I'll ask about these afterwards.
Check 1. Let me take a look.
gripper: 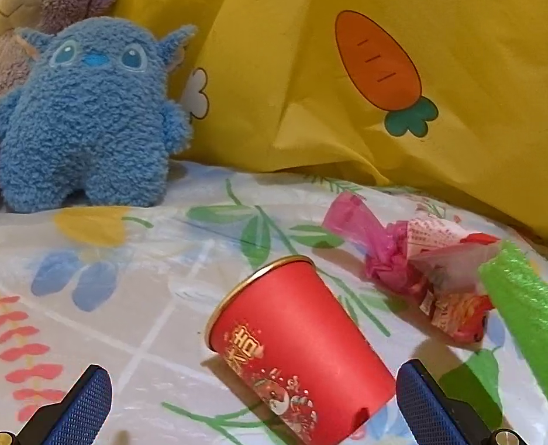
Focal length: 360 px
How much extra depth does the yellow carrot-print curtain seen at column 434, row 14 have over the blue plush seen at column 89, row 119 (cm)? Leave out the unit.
5.7
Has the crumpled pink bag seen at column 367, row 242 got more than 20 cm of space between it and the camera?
yes
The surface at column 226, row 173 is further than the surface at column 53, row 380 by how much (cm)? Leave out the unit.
22.3
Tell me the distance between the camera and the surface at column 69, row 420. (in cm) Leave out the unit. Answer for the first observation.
7.1
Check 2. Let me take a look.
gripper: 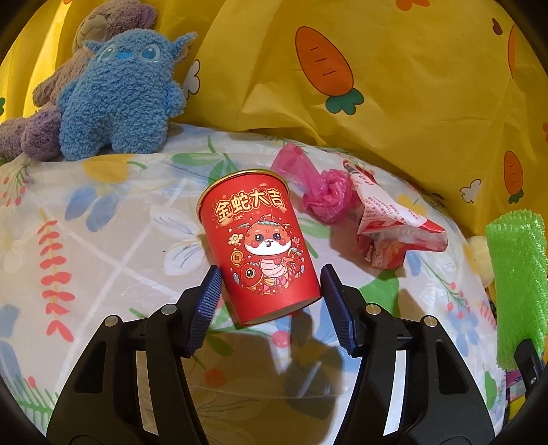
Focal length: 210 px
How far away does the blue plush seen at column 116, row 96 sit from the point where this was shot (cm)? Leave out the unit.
16.2
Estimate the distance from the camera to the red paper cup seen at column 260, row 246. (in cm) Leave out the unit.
10.6
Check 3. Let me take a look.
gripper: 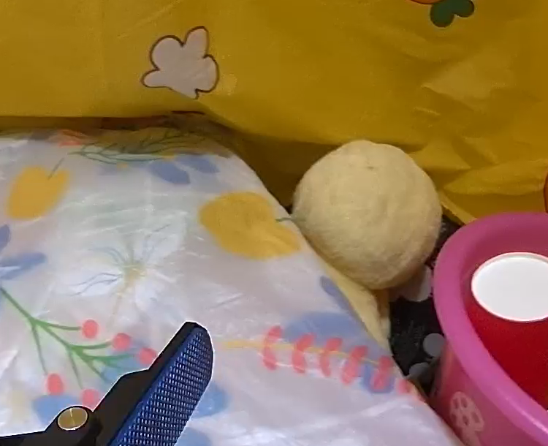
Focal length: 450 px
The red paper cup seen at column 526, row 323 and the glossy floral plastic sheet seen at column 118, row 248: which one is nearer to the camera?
red paper cup
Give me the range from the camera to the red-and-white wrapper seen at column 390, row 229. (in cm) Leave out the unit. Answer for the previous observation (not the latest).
14.1
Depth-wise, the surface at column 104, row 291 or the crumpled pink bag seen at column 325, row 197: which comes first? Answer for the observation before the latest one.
surface at column 104, row 291
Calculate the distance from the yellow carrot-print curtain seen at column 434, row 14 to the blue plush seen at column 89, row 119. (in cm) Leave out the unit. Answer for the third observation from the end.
36.9
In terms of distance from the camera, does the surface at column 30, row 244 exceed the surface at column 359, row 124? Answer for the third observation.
no
